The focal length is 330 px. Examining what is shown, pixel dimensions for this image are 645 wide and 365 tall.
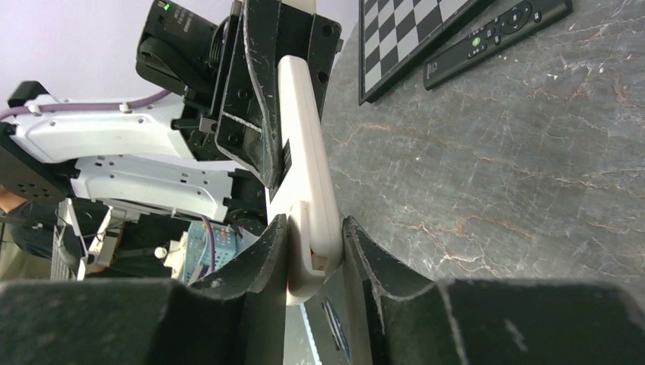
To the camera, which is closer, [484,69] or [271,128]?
[271,128]

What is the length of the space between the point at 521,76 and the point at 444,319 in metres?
0.33

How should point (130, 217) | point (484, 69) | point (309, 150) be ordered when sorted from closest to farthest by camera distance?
point (309, 150) < point (484, 69) < point (130, 217)

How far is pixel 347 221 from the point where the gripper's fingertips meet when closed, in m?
0.02

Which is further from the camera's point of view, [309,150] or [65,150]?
[65,150]

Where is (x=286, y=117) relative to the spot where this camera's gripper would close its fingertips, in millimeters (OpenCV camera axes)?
(-16, -51, 18)

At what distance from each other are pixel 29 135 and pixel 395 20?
0.47 m

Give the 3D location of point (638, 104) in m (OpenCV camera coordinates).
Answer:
(0.210, -0.052, 0.216)

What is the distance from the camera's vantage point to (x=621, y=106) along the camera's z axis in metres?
0.22

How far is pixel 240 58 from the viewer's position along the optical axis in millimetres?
205

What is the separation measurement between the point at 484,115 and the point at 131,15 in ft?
2.06

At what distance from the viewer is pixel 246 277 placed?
78mm

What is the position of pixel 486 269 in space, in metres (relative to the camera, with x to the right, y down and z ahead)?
(0.139, 0.072, 0.274)

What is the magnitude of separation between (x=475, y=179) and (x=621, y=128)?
11.0 cm

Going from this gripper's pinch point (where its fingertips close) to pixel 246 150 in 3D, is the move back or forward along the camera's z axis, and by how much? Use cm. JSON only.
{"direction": "forward", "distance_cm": 6.0}

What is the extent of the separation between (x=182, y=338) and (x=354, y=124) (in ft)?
1.69

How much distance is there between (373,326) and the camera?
0.06 m

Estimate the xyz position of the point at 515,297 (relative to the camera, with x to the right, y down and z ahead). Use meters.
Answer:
(0.020, 0.012, 0.033)

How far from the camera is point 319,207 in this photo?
0.430 feet

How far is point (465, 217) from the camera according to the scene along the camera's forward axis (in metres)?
0.30

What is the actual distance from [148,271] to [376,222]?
1.29 m

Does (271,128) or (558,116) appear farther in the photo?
(558,116)

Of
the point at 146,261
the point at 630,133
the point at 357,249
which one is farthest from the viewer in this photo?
the point at 146,261

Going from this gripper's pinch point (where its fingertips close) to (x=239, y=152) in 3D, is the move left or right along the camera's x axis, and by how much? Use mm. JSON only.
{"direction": "left", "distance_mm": 51}

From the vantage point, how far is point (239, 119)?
20.9cm

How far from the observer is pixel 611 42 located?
241 millimetres

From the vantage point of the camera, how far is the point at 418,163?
379 millimetres
